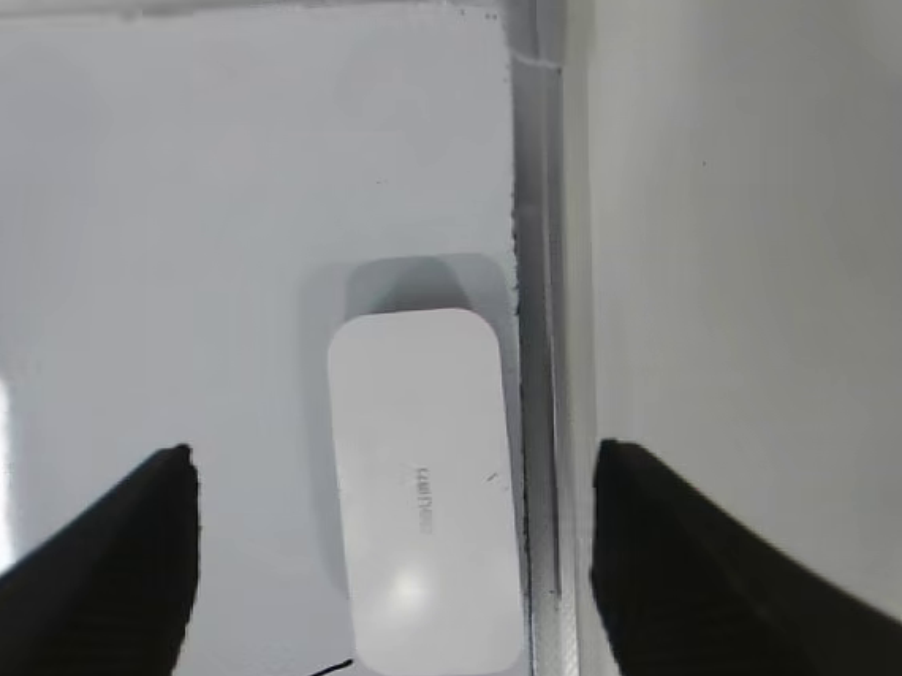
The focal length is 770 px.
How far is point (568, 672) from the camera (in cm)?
30.7
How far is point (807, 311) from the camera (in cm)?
29.4
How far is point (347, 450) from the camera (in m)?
0.277
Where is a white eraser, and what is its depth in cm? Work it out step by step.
Pixel: (415, 375)
Opposite edges: (408, 313), (443, 675)
Size in the image = √((443 - 408)² + (675 - 313)²) = 364 px
Actual size ≈ 13.2 cm
Depth = focal length × actual size / size in the image = 770 × 13.2 / 364 = 27.9 cm
